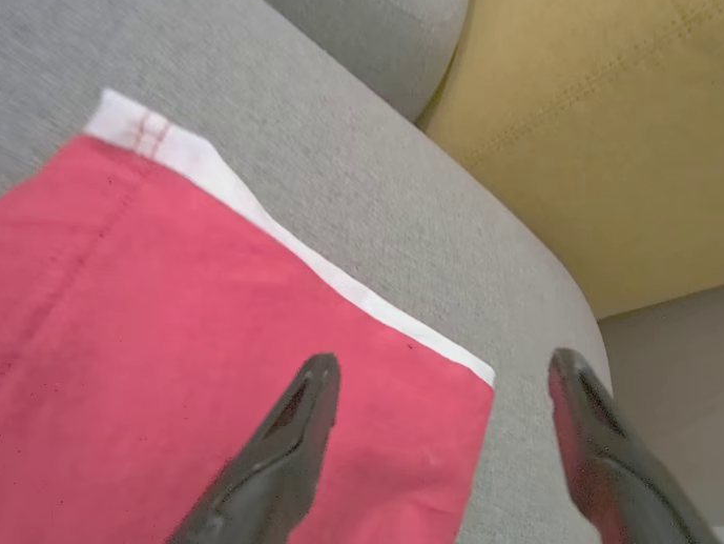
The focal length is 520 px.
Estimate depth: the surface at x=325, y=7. 0.386 m.
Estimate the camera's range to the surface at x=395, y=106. 0.451 m.
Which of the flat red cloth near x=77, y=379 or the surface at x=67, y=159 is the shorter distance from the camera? The flat red cloth near x=77, y=379.
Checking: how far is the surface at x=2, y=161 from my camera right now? 0.164 m.
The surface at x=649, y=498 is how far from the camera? 0.064 m.
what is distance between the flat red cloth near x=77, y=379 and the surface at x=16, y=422 0.018 m.
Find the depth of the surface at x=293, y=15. 0.382 m.
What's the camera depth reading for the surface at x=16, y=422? 0.140 m.
